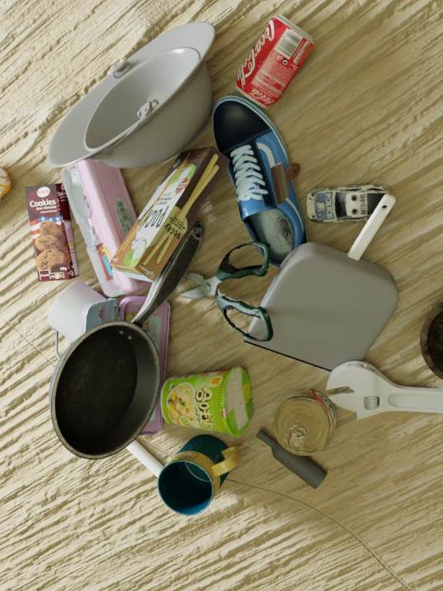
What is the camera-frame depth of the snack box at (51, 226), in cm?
111.5
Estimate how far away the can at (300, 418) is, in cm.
106.0
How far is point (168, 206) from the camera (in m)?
0.969
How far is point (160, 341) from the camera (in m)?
1.056
